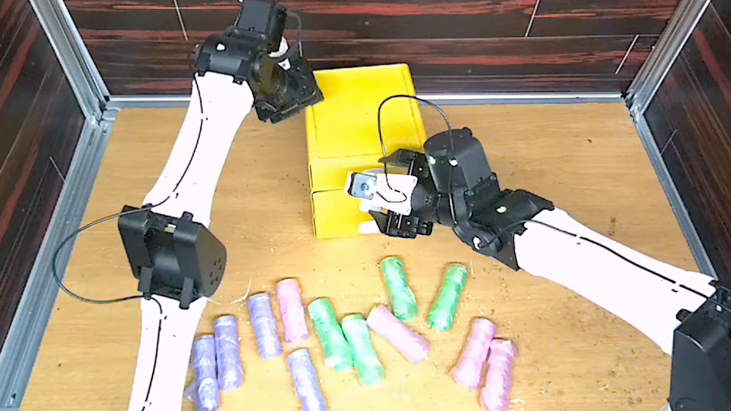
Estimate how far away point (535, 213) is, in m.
0.616
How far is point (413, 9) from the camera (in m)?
1.055
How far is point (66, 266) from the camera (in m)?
0.995
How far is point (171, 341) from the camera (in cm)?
64.4
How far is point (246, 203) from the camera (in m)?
1.073
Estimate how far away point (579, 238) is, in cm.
56.5
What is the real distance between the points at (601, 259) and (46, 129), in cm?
98.1
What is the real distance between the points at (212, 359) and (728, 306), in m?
0.669
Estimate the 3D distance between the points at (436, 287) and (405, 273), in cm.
5.8
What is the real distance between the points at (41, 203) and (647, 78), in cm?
123.5
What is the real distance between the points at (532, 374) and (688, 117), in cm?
59.8
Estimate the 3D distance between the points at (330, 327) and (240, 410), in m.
0.179
